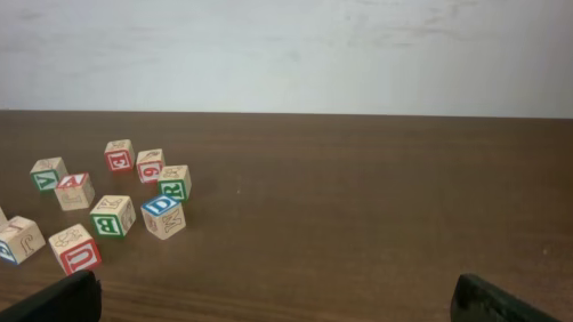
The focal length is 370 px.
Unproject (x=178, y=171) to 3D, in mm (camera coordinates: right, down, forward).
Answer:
(-124, 12, 422)

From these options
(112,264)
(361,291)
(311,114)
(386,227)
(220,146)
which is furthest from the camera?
(311,114)

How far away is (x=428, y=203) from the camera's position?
1.347 ft

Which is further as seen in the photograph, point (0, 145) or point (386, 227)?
point (0, 145)

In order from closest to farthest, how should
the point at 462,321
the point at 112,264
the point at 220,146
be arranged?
the point at 462,321 < the point at 112,264 < the point at 220,146

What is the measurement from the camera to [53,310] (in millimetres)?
74

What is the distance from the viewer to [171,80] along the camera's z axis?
0.64 meters

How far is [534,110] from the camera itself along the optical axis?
591mm

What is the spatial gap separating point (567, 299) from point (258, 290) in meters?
0.25

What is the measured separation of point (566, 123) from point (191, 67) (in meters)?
0.60

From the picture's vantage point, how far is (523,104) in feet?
1.93

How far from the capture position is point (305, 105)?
0.63m

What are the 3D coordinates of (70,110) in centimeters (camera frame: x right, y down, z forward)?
(-41.3, -9.7, 68.8)

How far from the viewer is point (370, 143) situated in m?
0.53

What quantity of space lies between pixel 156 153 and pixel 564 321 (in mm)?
434

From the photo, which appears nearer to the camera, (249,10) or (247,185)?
(247,185)

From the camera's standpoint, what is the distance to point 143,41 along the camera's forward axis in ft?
2.00

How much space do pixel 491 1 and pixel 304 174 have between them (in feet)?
1.19

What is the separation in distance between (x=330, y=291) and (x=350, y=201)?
129 mm

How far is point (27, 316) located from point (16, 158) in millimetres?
580

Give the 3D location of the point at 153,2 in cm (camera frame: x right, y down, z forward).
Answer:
(-21.1, -25.1, 57.5)

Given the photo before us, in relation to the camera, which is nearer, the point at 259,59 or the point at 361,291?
the point at 361,291

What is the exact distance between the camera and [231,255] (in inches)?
13.72
